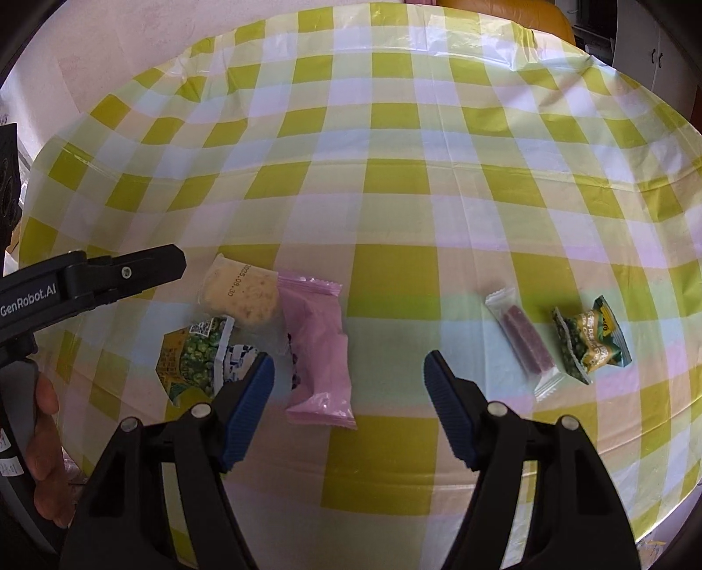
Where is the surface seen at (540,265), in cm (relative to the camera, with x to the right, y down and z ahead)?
(13.9, -1.7, 16.1)

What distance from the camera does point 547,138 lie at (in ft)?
0.718

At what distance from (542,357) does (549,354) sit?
1.7 cm

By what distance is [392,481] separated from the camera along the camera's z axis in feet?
0.361

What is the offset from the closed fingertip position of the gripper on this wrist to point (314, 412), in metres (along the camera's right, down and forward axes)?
(-0.017, 0.020, -0.015)

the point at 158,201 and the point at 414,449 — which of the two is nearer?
the point at 414,449

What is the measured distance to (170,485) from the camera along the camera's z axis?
0.111m

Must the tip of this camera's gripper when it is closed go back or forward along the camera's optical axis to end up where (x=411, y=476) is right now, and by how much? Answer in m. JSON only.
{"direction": "back", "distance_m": 0.019}

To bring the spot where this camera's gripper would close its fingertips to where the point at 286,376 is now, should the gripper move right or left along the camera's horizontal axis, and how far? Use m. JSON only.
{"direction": "left", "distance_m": 0.037}

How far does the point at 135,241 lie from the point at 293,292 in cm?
23.5

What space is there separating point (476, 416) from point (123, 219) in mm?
390

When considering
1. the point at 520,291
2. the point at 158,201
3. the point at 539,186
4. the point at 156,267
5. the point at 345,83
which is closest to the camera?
the point at 156,267

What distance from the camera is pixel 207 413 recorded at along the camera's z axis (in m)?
0.070

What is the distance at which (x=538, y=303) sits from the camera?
147mm

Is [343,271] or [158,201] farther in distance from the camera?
[158,201]

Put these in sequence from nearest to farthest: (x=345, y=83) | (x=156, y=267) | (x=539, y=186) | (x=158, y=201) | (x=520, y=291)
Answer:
(x=156, y=267) → (x=520, y=291) → (x=539, y=186) → (x=158, y=201) → (x=345, y=83)

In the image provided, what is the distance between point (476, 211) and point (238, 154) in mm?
269

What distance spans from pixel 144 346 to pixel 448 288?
0.754ft

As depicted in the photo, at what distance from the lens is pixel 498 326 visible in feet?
0.470

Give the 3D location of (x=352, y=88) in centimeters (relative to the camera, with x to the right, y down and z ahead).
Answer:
(0.3, -26.5, 28.6)

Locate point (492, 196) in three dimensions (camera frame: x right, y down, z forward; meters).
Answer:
(0.122, -0.079, 0.200)

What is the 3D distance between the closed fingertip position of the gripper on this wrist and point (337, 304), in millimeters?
37

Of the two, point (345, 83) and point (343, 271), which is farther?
point (345, 83)

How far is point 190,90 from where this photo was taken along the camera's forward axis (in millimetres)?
304

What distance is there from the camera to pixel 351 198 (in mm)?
213

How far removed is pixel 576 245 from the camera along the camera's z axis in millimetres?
165

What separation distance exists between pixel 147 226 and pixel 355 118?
274 mm
